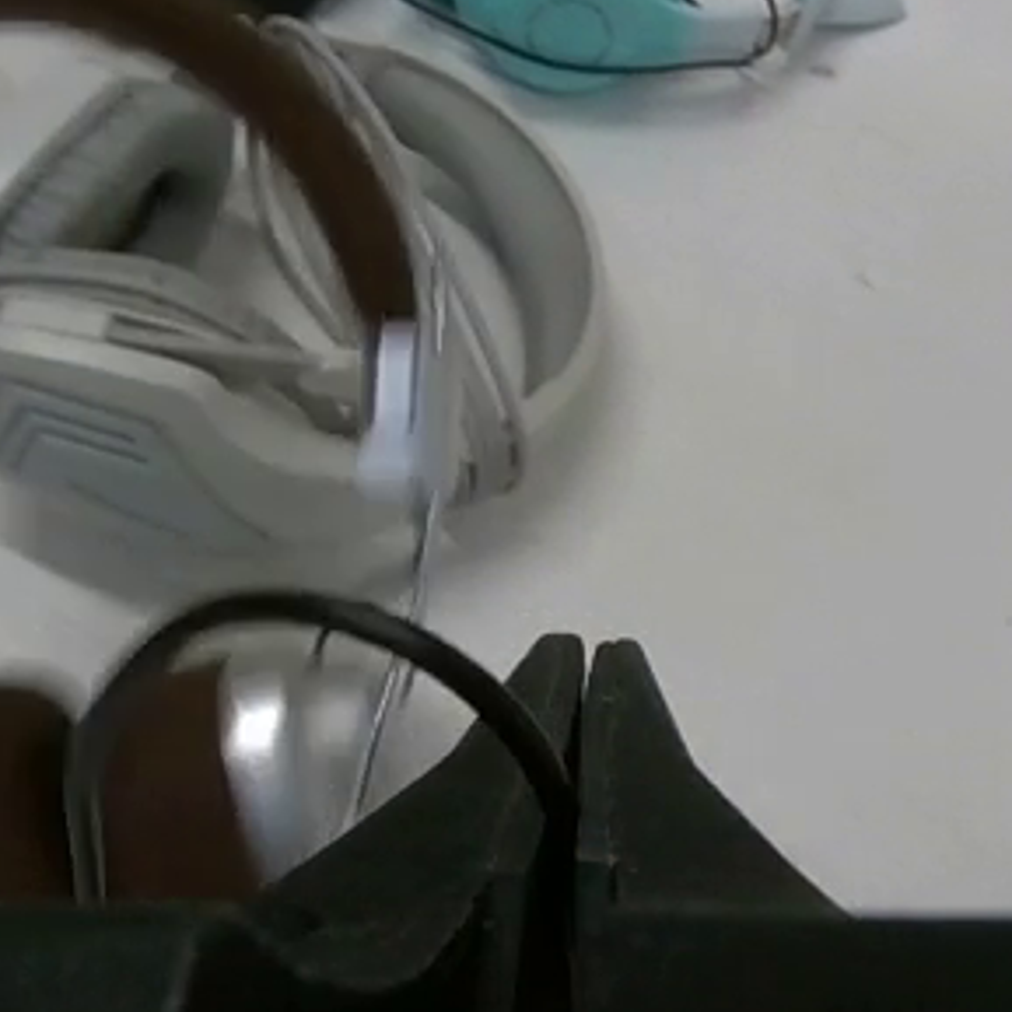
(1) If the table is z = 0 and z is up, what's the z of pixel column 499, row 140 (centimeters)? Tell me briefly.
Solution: Its height is 4.2 cm.
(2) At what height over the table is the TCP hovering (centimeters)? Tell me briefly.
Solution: I'd estimate 26.8 cm.
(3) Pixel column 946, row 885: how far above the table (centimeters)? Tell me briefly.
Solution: It's 0.0 cm up.
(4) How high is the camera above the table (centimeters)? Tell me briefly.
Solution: The camera is at 40.5 cm.
